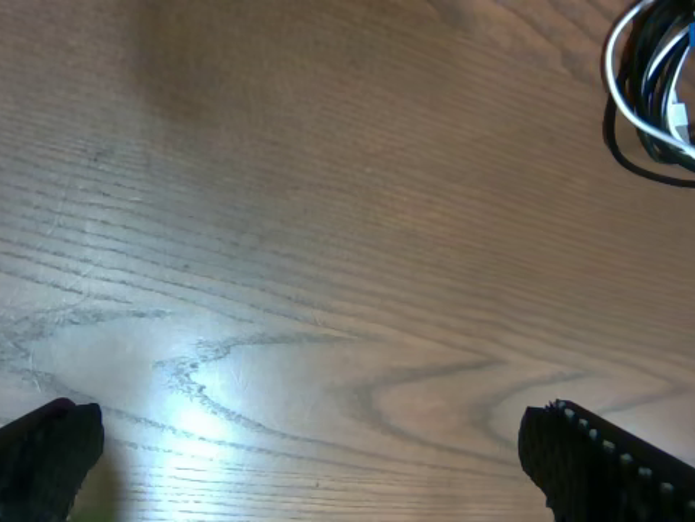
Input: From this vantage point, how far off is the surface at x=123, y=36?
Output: 20.0 cm
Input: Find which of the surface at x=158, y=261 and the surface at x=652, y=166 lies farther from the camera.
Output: the surface at x=652, y=166
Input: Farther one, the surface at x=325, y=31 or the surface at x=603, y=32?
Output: the surface at x=603, y=32
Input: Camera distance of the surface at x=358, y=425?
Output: 30.6 cm
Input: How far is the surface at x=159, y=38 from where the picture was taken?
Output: 20.5 cm
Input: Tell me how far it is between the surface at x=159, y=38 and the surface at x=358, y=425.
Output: 24.8 cm
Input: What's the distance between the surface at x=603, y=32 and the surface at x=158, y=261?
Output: 28.0 cm
